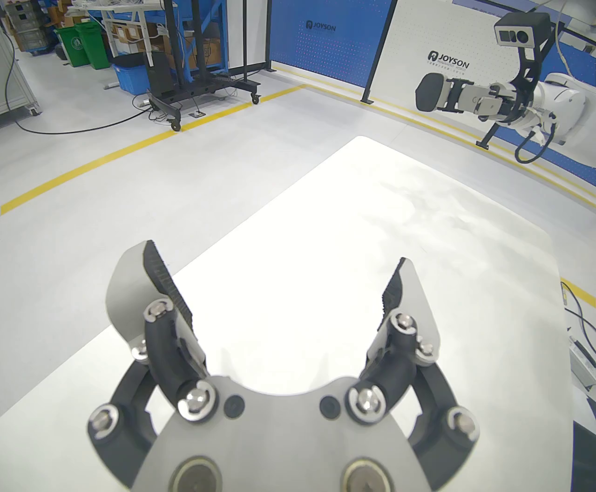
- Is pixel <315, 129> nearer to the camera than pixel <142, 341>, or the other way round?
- pixel <142, 341>
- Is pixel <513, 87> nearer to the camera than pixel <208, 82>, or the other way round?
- pixel <513, 87>
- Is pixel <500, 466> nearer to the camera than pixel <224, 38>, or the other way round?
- pixel <500, 466>
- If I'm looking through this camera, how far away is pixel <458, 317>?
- 34.3 cm
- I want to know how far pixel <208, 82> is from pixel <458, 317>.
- 270.7 cm
